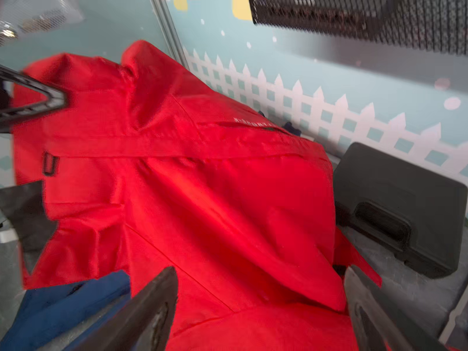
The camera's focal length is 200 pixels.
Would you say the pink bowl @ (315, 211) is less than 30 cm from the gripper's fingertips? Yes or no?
no pink bowl in this image

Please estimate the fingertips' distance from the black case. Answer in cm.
approximately 38.6 cm

